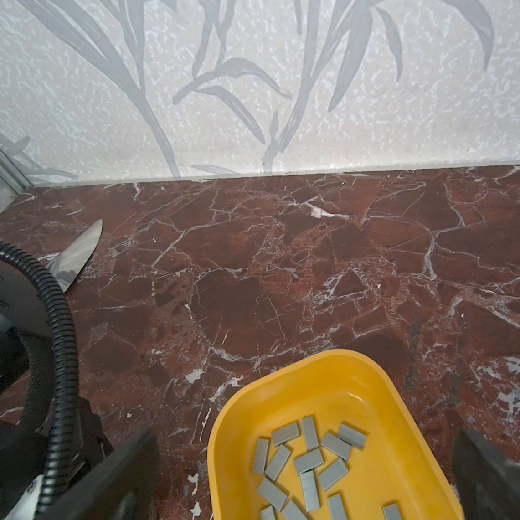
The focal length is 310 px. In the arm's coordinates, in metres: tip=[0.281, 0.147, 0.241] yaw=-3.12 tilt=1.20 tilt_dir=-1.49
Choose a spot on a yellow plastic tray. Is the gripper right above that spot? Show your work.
Yellow plastic tray: pixel (335, 387)
Spot straight below the gripper: (342, 516)
Offset right in the image ≈ 0.003 m
Offset up in the image ≈ 0.100 m
Image right, in the arm's axes = (cos(yaw), sin(yaw)) = (cos(-3.12), sin(-3.12)) = (-1.000, -0.022)
Image up, in the arm's axes = (-sin(yaw), cos(yaw)) = (0.022, -1.000)
Move = offset right × image right + offset up × image up = 0.003 × (-1.000, -0.022) + 0.100 × (0.022, -1.000) = (-0.001, -0.100) m
New position = tip + move = (0.281, 0.147) + (-0.001, -0.100) = (0.280, 0.047) m
Length of the move = √((-0.001)² + (-0.100)²) = 0.100 m
Lined up (within 0.02 m)? 0.100 ≥ 0.02, so no
